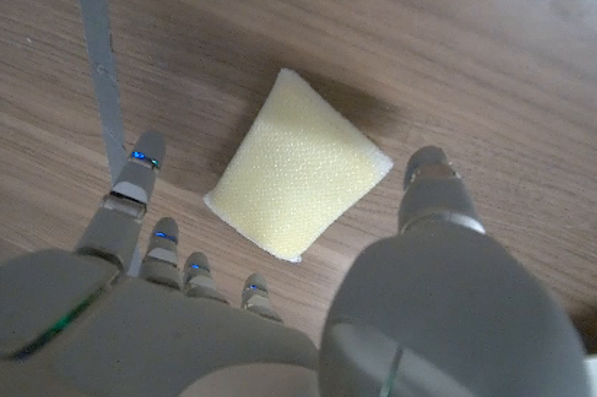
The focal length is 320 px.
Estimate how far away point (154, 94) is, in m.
0.204
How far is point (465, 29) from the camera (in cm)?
13.9
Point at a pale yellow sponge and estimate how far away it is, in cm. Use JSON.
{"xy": [299, 164], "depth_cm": 17.7}
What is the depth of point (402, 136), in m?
0.173
